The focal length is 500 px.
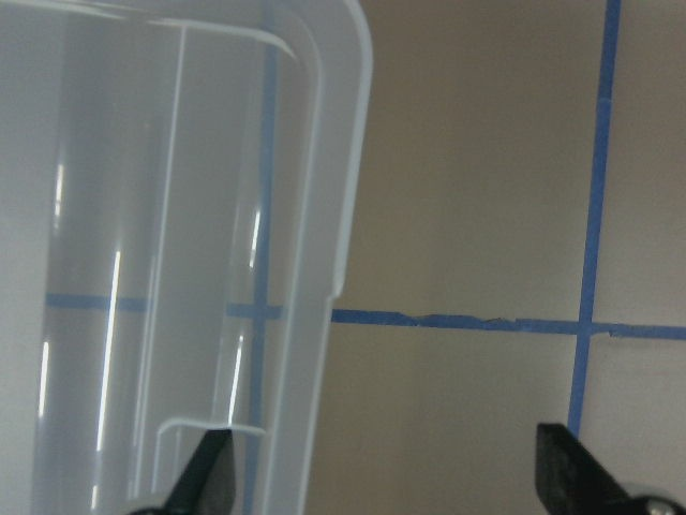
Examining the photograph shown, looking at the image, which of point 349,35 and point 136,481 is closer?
point 349,35

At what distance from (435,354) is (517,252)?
0.310 ft

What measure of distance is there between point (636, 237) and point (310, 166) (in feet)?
0.788

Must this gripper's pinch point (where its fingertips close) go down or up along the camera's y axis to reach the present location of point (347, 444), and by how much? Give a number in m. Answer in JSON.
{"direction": "down", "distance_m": 0.082}

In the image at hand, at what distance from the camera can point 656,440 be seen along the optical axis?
1.239ft

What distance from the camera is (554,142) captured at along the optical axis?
351 millimetres

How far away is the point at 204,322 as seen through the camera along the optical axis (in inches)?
14.15

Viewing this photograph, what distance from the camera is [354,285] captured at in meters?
0.359

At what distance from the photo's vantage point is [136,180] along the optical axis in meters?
0.347

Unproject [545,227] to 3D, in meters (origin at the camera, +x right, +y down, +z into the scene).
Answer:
(0.143, -0.021, 0.358)

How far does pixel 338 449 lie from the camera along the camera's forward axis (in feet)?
1.221

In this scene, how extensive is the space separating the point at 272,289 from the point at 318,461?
135 mm

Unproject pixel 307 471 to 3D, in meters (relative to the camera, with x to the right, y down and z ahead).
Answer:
(-0.029, 0.160, 0.374)

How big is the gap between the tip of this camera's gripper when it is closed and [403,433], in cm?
22.7

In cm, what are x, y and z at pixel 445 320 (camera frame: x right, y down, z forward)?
(7.3, 4.6, 36.3)

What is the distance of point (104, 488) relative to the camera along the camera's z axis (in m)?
0.371

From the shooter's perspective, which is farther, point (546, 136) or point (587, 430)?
point (587, 430)

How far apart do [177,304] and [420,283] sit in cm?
17.5

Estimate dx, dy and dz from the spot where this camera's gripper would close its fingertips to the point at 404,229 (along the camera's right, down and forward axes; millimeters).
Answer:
(31, -78, 196)

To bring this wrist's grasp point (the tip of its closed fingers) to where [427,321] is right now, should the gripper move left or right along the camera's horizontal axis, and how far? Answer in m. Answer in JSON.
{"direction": "right", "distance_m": 0.048}

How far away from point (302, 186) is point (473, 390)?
0.195 metres

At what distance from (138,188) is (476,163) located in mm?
237

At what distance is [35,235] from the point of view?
34.9cm

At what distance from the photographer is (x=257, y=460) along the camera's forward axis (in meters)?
0.372

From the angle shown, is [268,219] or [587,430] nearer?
[268,219]
